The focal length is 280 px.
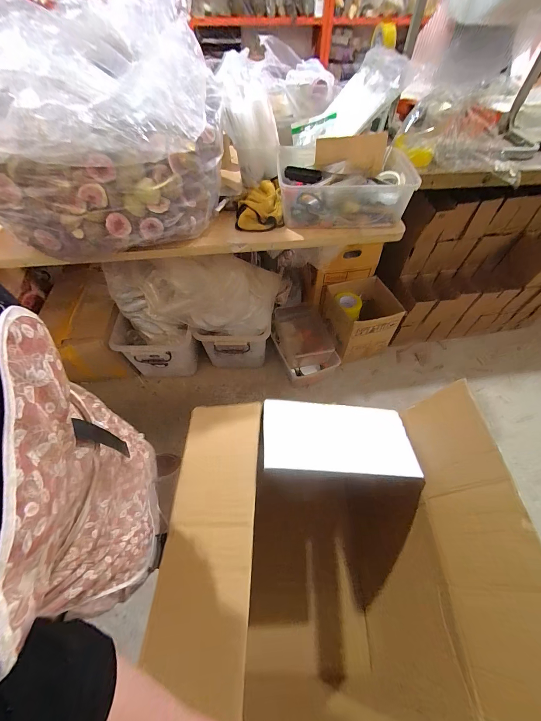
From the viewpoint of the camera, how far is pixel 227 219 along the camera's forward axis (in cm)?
83.2

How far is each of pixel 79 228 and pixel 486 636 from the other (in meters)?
1.09

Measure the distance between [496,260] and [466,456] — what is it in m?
1.08

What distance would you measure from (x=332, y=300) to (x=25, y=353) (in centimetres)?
119.6

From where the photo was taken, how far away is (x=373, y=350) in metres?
1.32

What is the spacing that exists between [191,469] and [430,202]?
3.518 feet

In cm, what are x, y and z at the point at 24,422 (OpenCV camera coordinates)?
(-16.7, 4.2, 19.5)

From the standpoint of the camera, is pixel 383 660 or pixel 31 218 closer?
pixel 31 218

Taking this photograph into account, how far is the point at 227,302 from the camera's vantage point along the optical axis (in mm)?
1043

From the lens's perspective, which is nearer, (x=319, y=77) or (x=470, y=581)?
(x=470, y=581)

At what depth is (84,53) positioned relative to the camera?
52.9cm

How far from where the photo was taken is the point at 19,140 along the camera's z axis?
0.52 meters

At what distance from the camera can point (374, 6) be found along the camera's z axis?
1.84 metres

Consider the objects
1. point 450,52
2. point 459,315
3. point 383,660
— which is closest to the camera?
point 383,660

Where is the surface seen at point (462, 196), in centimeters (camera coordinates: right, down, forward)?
(60.4, -51.6, 89.6)

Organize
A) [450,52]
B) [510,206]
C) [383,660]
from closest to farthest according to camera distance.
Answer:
[383,660], [450,52], [510,206]

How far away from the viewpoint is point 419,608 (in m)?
0.75

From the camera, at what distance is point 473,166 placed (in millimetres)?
816

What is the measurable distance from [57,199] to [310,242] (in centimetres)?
57.8

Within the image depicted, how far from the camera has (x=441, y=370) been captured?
4.463ft

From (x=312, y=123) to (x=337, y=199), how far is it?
1.289 feet

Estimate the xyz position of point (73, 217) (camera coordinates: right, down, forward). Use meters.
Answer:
(-0.415, -0.302, 0.612)
